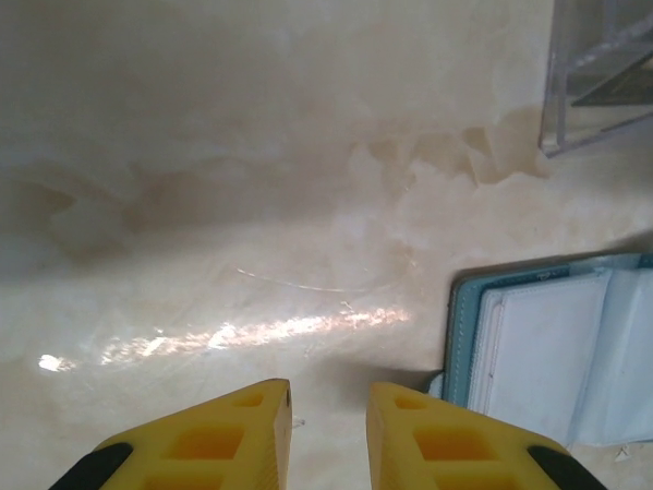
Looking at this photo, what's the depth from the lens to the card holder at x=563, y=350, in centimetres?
Approx. 18.6 centimetres

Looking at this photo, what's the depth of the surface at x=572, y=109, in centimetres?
Approx. 16.1 centimetres

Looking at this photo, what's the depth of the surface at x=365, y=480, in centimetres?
Approx. 17.9 centimetres

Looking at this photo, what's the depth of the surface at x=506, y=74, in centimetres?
Approx. 14.7 centimetres

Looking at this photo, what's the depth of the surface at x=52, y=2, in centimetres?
Approx. 9.8 centimetres

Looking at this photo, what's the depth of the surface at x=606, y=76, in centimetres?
Approx. 15.1 centimetres

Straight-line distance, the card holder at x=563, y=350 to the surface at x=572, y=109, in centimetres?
Approx. 10.1 centimetres

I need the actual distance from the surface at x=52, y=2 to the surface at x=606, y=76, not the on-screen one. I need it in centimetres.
Approx. 17.2 centimetres

